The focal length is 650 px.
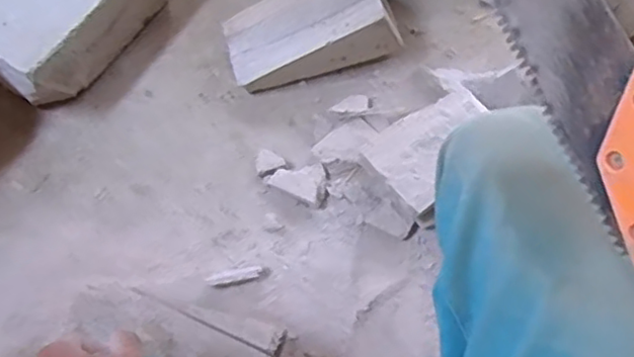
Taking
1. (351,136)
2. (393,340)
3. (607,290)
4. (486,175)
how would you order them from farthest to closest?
(351,136), (393,340), (486,175), (607,290)

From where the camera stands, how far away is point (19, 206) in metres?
0.767

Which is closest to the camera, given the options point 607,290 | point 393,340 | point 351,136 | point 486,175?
point 607,290

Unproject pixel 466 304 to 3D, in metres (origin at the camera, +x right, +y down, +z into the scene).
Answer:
(0.095, 0.080, 0.425)

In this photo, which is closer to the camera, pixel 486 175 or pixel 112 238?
pixel 486 175

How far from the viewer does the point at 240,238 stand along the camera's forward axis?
747 mm

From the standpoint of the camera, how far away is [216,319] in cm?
62.4

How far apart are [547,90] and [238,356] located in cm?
36.1

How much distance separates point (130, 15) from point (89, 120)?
14.3 centimetres

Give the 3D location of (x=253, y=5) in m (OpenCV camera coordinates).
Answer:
(-0.083, -0.226, 0.836)

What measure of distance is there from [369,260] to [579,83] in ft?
1.245

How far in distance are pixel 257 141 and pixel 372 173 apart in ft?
0.489

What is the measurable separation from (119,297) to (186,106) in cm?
27.8

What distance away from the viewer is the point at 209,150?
0.793m

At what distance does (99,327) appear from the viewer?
611 mm

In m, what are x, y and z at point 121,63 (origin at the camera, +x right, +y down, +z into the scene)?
(-0.257, -0.151, 0.837)

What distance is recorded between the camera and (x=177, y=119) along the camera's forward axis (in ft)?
2.656

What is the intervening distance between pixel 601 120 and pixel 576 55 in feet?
0.142

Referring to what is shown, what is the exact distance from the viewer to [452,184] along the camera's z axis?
1.457ft

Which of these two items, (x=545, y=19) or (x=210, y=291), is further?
(x=210, y=291)

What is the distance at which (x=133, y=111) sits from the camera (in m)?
0.810

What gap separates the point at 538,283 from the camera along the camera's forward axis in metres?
0.401

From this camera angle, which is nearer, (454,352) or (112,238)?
(454,352)
